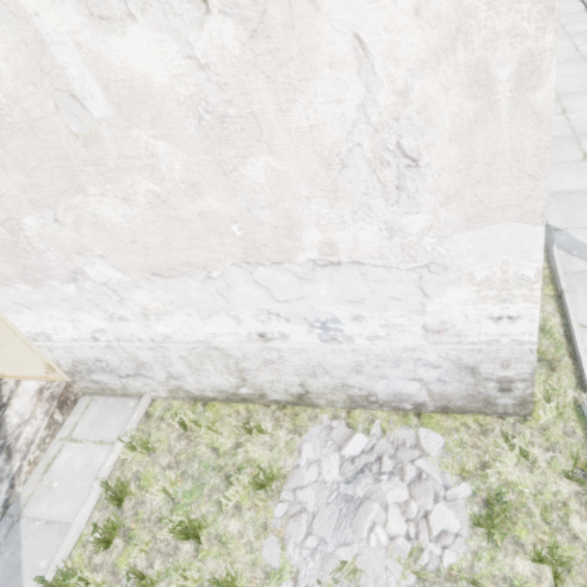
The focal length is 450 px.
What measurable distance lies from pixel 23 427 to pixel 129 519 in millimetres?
2415

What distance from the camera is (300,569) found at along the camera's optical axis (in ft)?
16.4

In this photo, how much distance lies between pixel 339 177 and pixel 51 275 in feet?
12.2

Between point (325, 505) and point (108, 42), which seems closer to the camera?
point (108, 42)

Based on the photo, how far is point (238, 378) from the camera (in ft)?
20.0

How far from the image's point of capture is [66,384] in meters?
7.36

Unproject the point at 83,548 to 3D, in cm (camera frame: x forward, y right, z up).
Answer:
(592, -241, -290)

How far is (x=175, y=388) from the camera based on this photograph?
673cm

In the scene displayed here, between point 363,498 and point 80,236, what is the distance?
3988 mm

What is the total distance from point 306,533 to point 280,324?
2.23 m

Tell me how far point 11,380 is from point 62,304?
113 inches

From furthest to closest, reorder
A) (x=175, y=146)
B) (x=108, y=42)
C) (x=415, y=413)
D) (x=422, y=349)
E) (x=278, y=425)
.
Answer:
(x=278, y=425) → (x=415, y=413) → (x=422, y=349) → (x=175, y=146) → (x=108, y=42)

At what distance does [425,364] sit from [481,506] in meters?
1.49

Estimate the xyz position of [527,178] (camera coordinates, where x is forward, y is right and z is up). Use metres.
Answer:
(2.99, 1.67, 0.82)

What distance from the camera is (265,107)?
3.09m

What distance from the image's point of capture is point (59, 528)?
20.3ft

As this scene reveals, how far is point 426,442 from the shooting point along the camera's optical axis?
540 centimetres

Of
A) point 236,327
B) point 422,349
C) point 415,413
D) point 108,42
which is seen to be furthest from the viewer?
point 415,413

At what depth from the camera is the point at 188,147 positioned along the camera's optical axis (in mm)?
3532

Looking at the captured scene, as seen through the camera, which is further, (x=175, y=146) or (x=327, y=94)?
(x=175, y=146)

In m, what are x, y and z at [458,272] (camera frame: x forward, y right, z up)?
(3.81, 1.45, 0.20)

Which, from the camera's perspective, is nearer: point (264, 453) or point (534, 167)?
point (534, 167)

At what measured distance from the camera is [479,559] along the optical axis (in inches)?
178
